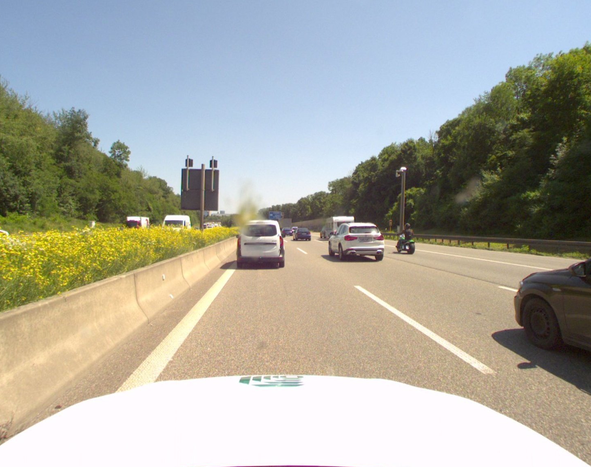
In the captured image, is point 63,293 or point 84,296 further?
point 84,296

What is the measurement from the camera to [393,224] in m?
71.4

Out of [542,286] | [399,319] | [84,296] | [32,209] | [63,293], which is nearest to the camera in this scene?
[63,293]

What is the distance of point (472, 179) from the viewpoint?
46.2m

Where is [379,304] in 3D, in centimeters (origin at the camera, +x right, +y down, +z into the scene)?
(159, 134, 778)

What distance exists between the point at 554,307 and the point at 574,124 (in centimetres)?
4177

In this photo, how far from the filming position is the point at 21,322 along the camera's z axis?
321 cm

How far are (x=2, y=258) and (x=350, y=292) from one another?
7.12 metres

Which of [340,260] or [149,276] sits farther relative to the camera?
[340,260]

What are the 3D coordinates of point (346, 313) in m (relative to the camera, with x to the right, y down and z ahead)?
(0.86, 1.37, 7.02)

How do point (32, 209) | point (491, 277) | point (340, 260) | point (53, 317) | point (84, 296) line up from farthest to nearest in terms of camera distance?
point (32, 209), point (340, 260), point (491, 277), point (84, 296), point (53, 317)

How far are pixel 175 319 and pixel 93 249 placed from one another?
5.72 ft

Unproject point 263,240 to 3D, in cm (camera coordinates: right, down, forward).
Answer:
(-119, 26, 1416)

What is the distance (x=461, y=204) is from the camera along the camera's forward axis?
150 feet

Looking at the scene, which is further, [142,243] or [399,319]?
[142,243]

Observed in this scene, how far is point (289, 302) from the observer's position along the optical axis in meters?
8.10

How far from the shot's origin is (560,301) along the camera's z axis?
479 cm

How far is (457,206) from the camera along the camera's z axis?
45764 millimetres

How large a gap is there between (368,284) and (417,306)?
2806 millimetres

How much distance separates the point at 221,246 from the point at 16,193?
141ft

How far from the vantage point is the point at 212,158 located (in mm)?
18754

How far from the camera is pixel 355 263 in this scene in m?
16.2

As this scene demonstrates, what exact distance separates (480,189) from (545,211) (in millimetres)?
9078
